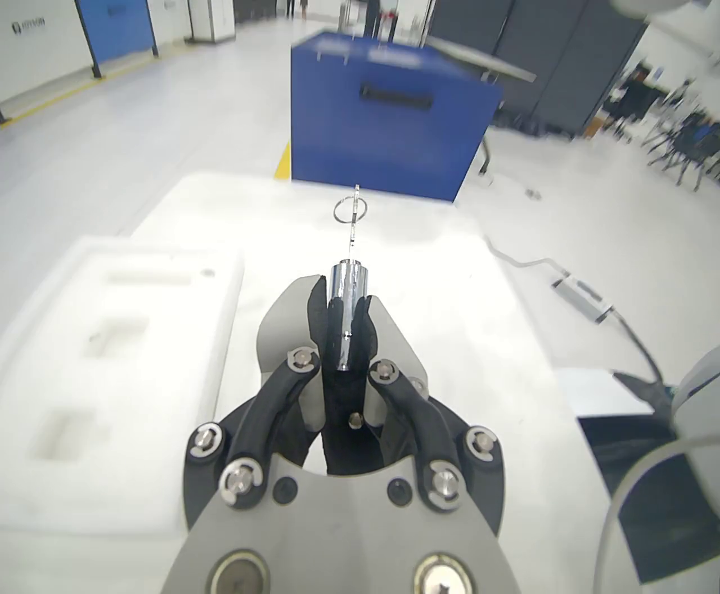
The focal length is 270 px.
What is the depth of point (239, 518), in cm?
5.4
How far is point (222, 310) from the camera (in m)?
0.29
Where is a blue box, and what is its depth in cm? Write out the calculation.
Pixel: (381, 116)
Endpoints: (291, 102), (485, 130)
Apparent span = √((485 − 291)² + (130 − 102)²) = 196 px
Physical span ≈ 40.0 cm
Depth = focal length × physical span / apparent span = 270 × 40.0 / 196 = 55.1 cm
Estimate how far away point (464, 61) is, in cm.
180.8
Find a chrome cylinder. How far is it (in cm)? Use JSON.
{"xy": [349, 277], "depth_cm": 12.6}
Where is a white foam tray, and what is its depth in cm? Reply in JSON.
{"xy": [113, 358], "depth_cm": 24.3}
